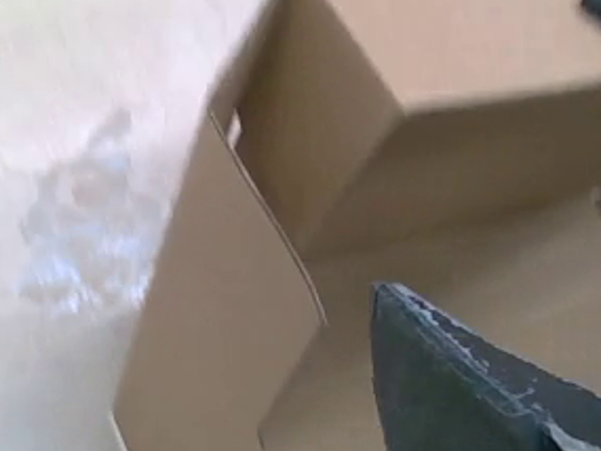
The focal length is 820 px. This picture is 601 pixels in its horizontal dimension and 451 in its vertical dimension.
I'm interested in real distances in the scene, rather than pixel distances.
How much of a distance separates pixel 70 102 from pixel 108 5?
0.244 ft

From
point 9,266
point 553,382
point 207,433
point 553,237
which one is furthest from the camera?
point 553,237

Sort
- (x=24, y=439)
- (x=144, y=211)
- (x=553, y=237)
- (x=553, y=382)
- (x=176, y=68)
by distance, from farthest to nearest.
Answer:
(x=553, y=237) → (x=176, y=68) → (x=144, y=211) → (x=24, y=439) → (x=553, y=382)

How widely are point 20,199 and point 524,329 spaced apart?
0.251 meters

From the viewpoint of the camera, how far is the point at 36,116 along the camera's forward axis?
0.383 m

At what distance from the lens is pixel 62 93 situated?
15.56 inches

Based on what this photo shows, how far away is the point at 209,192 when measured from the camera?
0.210 meters

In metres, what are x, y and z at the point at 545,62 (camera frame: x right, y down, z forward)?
(0.067, -0.045, 0.233)

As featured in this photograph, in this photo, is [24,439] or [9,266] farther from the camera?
[9,266]

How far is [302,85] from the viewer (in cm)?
23.1

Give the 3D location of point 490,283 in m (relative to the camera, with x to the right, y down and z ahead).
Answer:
(0.094, 0.028, 0.433)

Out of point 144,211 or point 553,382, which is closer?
point 553,382

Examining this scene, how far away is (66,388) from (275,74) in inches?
6.37

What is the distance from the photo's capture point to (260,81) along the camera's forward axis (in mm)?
245

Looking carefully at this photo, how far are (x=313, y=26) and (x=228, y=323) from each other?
3.25 inches

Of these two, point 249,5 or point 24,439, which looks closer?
point 24,439

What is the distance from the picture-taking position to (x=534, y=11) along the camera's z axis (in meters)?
0.246

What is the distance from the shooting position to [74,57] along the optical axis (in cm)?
41.0

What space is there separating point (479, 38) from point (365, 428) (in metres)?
0.193

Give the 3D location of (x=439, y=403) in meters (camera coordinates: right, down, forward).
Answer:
(0.018, 0.023, 0.112)

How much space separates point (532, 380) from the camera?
103mm

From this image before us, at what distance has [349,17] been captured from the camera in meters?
0.215

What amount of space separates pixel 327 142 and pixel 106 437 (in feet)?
0.529
